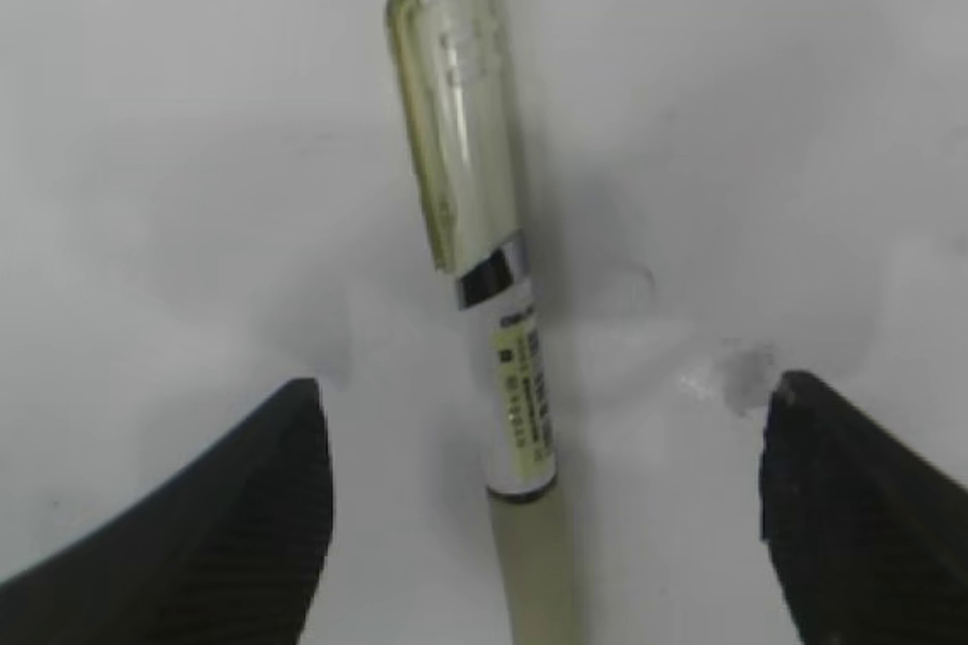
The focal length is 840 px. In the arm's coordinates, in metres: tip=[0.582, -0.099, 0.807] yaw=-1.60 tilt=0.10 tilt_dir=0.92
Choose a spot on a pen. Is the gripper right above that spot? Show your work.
Pen: pixel (482, 309)
Spot straight below the gripper: (544, 372)
Error right in the image ≈ -0.009 m
Error up in the image ≈ 0.011 m
Image right, in the arm's axes = (cos(yaw), sin(yaw)) = (cos(-1.60), sin(-1.60)) = (-0.029, -1.000)
Image up, in the arm's axes = (-sin(yaw), cos(yaw)) = (1.000, -0.029)
Move = error right × image right + error up × image up = -0.009 × (-0.029, -1.000) + 0.011 × (1.000, -0.029) = (0.011, 0.009) m
Goal = tip + move = (0.582, -0.099) + (0.011, 0.009) = (0.593, -0.090) m
Distance to move = √(0.011² + 0.009²) = 0.014 m
Lined up (within 0.02 m)? 0.014 < 0.02, so yes
